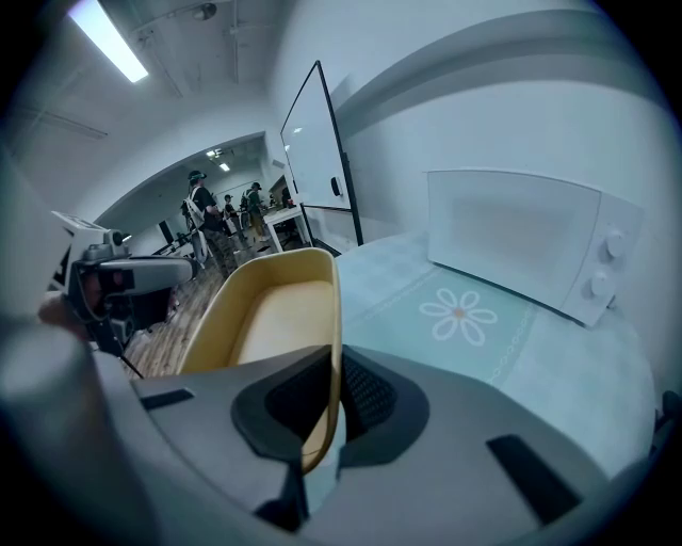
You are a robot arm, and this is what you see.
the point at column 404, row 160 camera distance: 75.3 cm
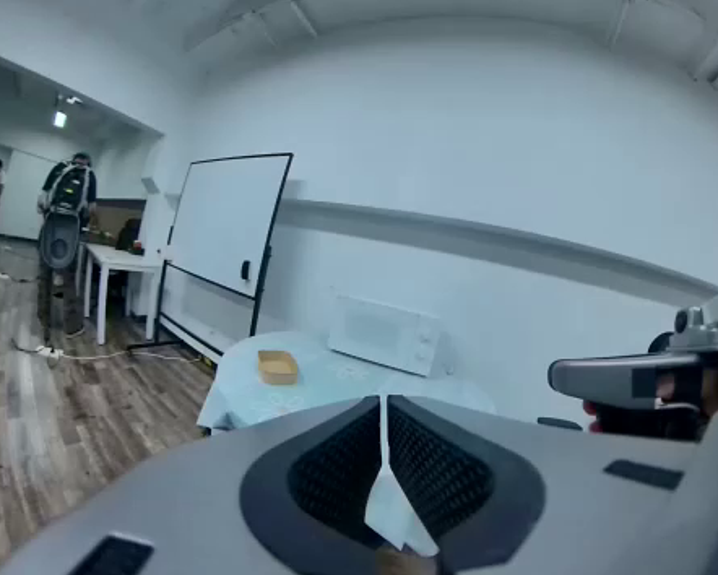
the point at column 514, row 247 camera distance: 111.4 cm
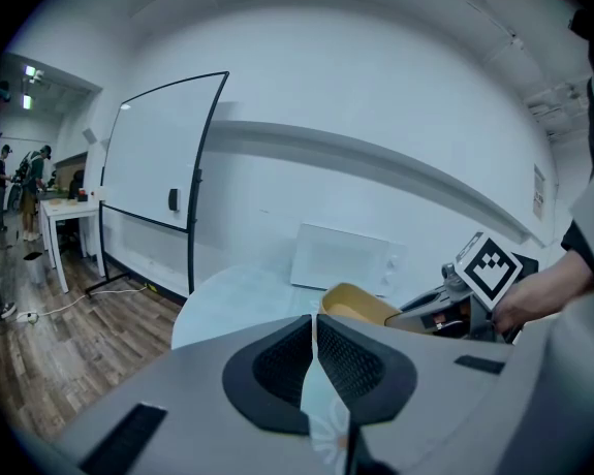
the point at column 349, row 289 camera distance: 23.6 cm
